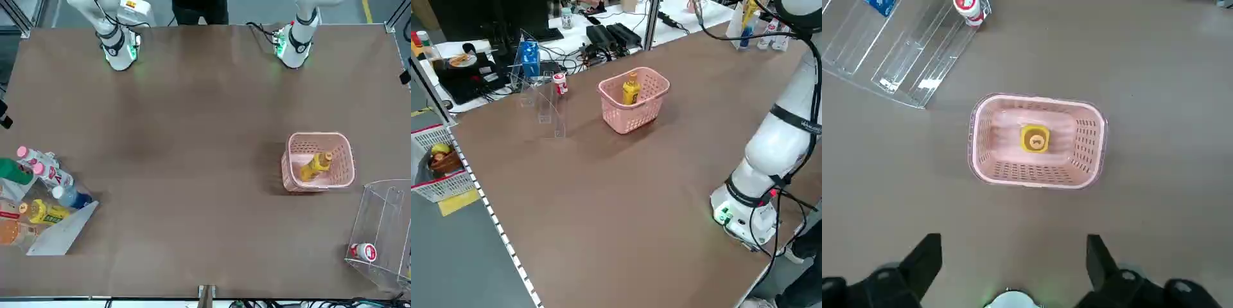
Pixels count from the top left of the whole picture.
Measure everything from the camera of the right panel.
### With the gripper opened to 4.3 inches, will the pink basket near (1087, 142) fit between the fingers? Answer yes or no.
No.

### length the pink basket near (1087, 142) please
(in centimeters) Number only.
30.1

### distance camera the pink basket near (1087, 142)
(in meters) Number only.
0.618

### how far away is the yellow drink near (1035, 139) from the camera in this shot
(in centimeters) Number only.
49.3

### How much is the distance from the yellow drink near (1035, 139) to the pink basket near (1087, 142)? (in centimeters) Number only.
18.2

